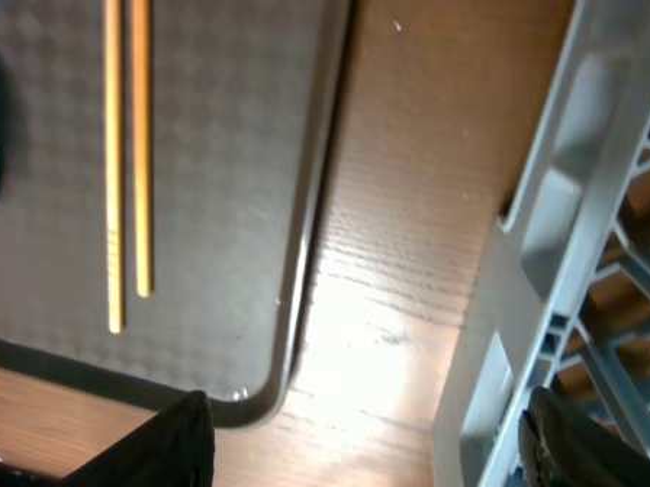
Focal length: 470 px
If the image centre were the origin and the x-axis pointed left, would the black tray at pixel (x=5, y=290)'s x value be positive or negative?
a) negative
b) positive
b) positive
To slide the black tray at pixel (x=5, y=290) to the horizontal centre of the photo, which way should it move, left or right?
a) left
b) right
b) right
